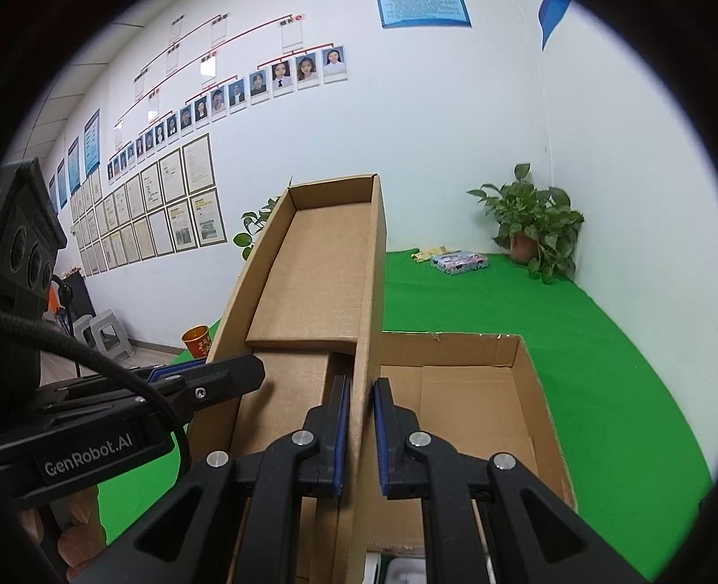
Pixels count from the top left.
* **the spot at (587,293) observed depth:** 0.686 m
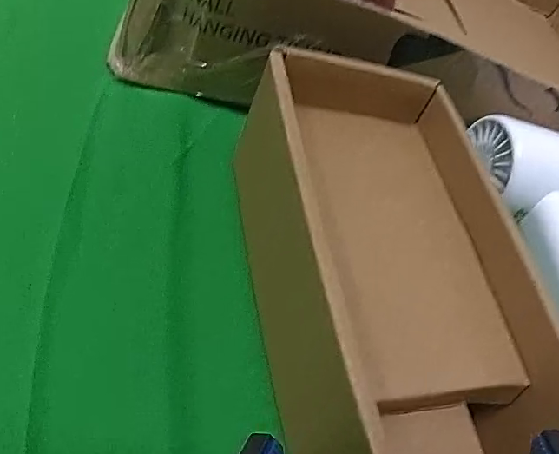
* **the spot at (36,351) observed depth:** 0.158 m
